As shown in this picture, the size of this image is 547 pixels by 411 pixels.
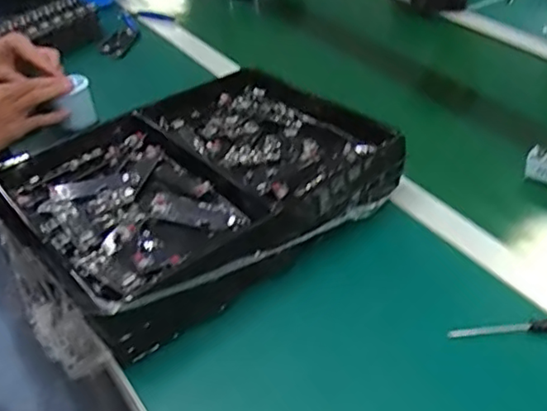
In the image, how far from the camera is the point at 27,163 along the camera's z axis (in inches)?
26.46

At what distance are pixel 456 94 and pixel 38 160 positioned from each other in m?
1.441

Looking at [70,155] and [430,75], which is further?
[430,75]

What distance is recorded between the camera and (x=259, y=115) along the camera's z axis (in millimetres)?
772

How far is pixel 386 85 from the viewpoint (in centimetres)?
184.5

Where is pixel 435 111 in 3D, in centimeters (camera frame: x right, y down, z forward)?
(50.4, -29.3, 188.6)

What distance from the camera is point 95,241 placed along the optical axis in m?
0.568

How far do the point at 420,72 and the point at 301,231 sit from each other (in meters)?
1.383

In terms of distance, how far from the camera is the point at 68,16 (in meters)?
1.084

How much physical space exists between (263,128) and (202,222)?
0.623 feet

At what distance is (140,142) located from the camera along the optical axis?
0.718m

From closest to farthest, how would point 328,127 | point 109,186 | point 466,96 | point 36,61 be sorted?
point 109,186, point 328,127, point 36,61, point 466,96

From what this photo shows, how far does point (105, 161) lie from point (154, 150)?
5.7cm

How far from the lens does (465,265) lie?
0.678 metres

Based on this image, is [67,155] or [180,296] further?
[67,155]

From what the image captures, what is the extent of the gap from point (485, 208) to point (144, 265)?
96.2 centimetres

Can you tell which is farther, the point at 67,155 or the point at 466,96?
the point at 466,96

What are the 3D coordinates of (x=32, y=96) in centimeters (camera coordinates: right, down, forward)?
(-29.9, -13.5, 75.7)

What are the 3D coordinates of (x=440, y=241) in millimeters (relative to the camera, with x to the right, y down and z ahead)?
(188, 41, 682)

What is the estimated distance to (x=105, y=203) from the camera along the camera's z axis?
0.621m

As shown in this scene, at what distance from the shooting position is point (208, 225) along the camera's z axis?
601mm

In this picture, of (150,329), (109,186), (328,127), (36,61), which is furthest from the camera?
(36,61)
